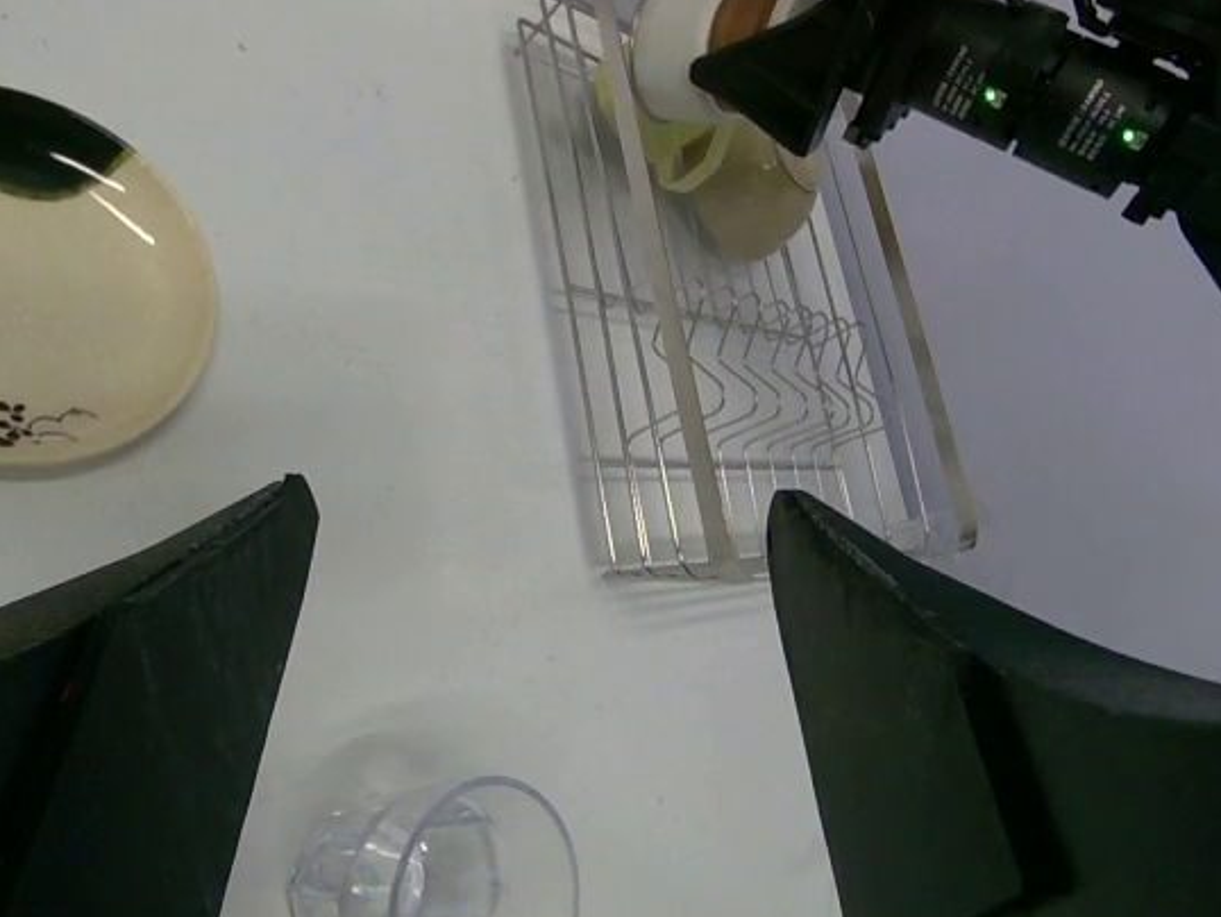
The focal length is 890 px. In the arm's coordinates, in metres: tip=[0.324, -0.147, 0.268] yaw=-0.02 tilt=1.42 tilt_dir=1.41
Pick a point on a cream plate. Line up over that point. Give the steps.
Cream plate: at (35, 291)
Where the gripper would land: (66, 684)
Offset right in the image ≈ -0.051 m
Offset up in the image ≈ 0.141 m
Image right, in the arm's axes = (cos(yaw), sin(yaw)) = (cos(-0.02), sin(-0.02)) = (1.000, -0.020)
Image up, in the arm's axes = (-sin(yaw), cos(yaw)) = (0.020, 1.000)
Move = offset right × image right + offset up × image up = -0.051 × (1.000, -0.020) + 0.141 × (0.020, 1.000) = (-0.048, 0.142) m
Target = tip + move = (0.324, -0.147) + (-0.048, 0.142) = (0.276, -0.005) m
Length of the move = √((-0.048)² + 0.142²) = 0.150 m
Lined up before moving (within 0.02 m)? 0.150 ≥ 0.02, so no
